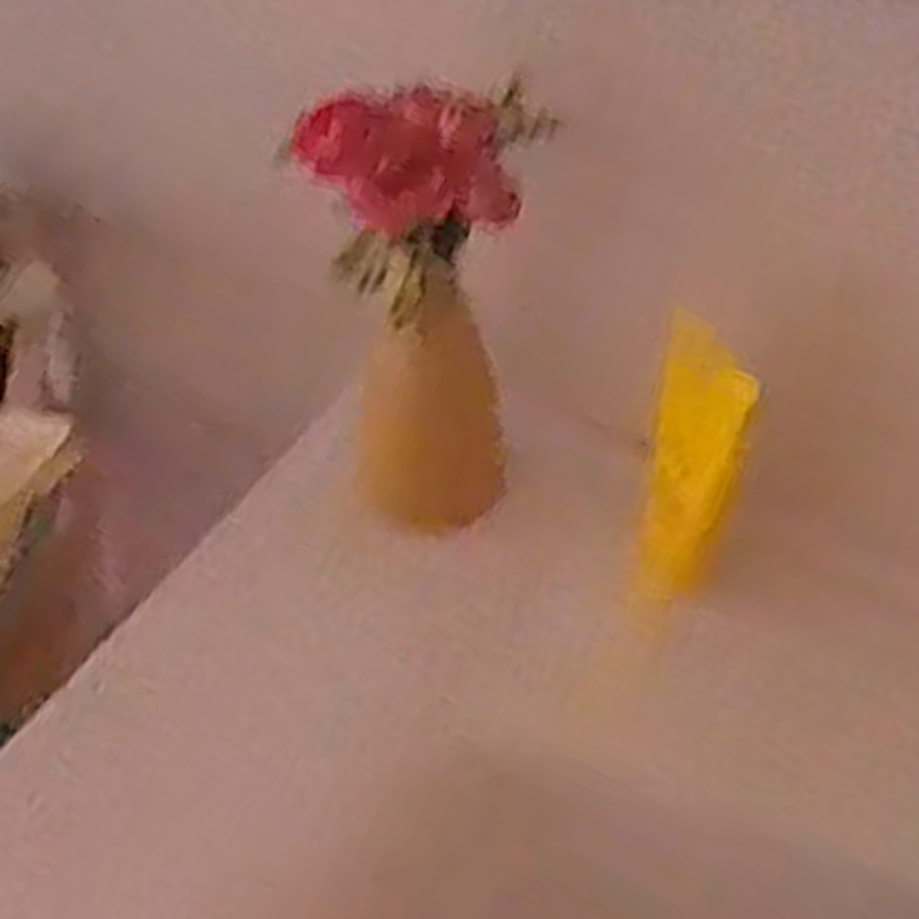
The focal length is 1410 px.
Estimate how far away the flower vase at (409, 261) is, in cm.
61.7
